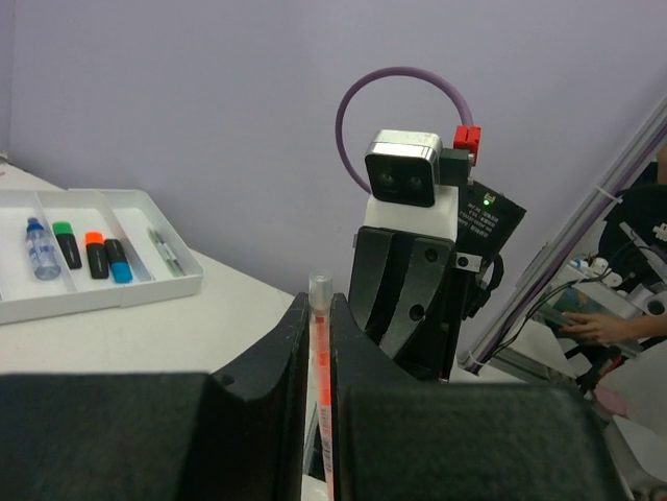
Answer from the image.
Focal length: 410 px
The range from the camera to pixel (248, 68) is 678 millimetres.
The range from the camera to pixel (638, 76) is 601 millimetres.
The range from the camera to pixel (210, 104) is 714 millimetres.
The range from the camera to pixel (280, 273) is 836 millimetres.
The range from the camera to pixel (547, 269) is 719 millimetres.
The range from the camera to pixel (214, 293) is 709 millimetres.
